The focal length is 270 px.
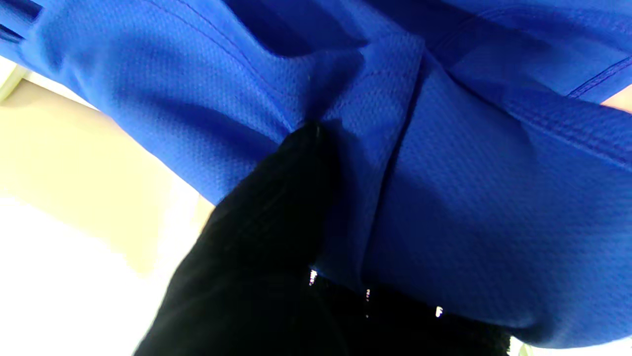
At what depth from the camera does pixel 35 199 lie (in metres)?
0.439

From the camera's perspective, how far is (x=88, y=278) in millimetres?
425

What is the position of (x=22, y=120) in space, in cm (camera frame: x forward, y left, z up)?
(46.9, 52.6, 11.0)

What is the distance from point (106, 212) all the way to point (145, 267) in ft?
0.375

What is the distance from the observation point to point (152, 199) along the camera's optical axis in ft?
1.491

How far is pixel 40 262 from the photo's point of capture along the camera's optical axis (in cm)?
42.7

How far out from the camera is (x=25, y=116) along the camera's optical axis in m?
0.472

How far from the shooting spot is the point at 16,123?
46.5 cm

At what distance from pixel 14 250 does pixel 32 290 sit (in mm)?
72

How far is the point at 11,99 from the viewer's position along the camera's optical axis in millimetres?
478

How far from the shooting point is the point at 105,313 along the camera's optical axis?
423 millimetres

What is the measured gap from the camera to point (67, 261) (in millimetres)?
429

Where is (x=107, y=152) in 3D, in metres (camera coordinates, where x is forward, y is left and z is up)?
(0.466, 0.369, 0.053)

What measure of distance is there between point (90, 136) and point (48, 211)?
14.0 centimetres

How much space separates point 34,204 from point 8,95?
22.1 centimetres

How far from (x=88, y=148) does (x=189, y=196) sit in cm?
19.6

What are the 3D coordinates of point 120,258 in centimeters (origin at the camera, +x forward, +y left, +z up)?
(43.2, 32.1, -12.3)
